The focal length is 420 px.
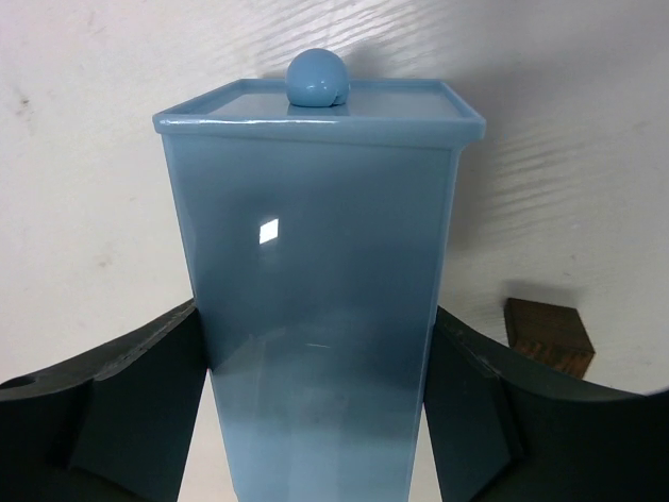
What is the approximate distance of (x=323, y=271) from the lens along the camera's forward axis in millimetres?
113

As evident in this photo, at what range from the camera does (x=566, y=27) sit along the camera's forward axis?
0.138 m

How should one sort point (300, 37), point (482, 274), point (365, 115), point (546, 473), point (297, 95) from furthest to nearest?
1. point (482, 274)
2. point (300, 37)
3. point (297, 95)
4. point (365, 115)
5. point (546, 473)

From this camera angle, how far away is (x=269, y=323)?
12.4cm

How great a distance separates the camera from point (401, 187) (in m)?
0.100

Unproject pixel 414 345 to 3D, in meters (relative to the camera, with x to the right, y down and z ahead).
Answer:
(0.023, 0.028, 0.122)

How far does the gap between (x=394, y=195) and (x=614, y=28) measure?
0.101m

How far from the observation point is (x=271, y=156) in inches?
3.94

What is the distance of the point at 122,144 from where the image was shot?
0.200 metres

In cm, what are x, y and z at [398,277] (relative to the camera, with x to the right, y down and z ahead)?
(1.7, 0.7, 11.2)

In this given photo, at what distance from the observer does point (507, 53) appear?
145 mm

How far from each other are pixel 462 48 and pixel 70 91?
17.6 cm

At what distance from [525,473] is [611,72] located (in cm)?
13.7

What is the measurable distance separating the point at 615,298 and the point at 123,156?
234mm

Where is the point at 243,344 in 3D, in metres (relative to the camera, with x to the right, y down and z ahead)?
(-0.029, 0.029, 0.129)

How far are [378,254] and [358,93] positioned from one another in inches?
2.48

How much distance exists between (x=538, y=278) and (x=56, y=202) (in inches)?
9.88

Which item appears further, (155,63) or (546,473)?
(155,63)

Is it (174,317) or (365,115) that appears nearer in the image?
(365,115)

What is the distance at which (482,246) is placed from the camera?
179mm

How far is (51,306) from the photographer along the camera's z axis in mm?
273

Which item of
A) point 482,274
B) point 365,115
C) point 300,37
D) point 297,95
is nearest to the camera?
point 365,115

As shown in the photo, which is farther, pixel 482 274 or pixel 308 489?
pixel 482 274
